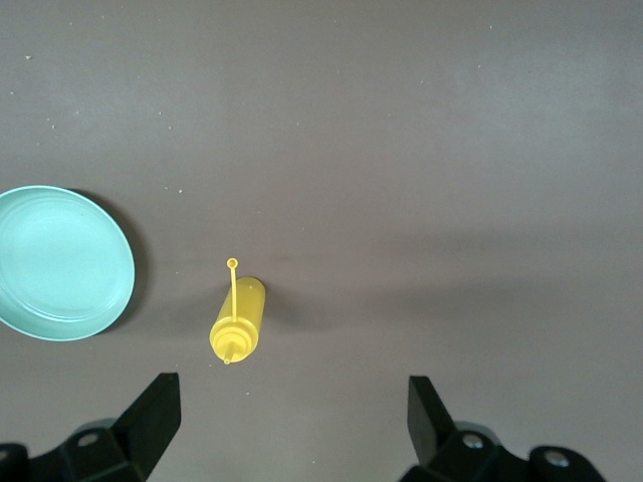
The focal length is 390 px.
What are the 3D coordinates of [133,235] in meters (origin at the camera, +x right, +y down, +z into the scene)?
(-0.244, -0.009, 0.494)

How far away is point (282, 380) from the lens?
0.548 meters

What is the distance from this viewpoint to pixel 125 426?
0.372ft

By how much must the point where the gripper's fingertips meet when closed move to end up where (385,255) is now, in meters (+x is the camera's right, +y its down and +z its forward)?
(0.092, -0.043, 0.350)

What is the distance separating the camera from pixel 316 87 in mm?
467

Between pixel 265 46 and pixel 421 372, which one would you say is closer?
pixel 265 46

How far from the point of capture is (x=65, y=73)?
0.450m

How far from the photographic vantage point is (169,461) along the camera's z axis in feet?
1.868

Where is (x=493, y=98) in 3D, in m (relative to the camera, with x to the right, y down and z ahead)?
(0.211, -0.179, 0.479)

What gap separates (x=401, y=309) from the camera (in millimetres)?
532

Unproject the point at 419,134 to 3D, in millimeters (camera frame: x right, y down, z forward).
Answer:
(119, -136, 484)

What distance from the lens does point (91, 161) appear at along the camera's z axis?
1.550 feet

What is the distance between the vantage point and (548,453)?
0.320ft

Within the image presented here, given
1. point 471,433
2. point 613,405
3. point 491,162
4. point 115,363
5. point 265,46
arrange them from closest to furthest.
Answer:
point 471,433 → point 265,46 → point 491,162 → point 115,363 → point 613,405

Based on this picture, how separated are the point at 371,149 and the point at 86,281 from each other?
1.318ft

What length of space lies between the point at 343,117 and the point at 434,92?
116 mm

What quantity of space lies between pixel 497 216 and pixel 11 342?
0.671 m

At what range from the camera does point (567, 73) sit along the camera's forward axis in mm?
477

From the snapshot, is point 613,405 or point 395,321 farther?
point 613,405

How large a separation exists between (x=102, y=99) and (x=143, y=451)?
46.2 centimetres

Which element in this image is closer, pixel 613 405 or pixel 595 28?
pixel 595 28

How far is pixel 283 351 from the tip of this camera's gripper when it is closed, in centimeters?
38.8

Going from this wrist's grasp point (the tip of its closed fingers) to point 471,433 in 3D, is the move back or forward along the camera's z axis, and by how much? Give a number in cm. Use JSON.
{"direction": "back", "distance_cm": 5.6}

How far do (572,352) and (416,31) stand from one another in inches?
19.41

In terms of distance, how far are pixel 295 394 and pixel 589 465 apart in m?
0.498

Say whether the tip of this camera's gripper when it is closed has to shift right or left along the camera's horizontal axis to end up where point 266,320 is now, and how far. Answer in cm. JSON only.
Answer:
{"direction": "left", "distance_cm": 6.7}

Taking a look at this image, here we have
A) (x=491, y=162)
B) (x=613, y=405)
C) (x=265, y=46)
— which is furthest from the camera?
(x=613, y=405)
